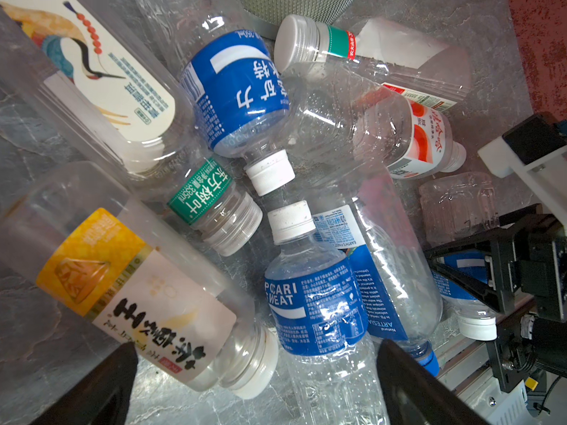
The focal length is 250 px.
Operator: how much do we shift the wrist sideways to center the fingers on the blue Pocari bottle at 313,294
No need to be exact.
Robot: Maybe 36mm to the right.
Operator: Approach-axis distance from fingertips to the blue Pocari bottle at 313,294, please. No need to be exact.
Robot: Estimated 51mm.
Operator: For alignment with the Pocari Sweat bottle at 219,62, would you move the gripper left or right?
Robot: Left!
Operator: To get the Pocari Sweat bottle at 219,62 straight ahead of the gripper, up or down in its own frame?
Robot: You'd move up.
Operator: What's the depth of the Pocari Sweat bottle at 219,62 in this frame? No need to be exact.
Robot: I'd say 139mm.
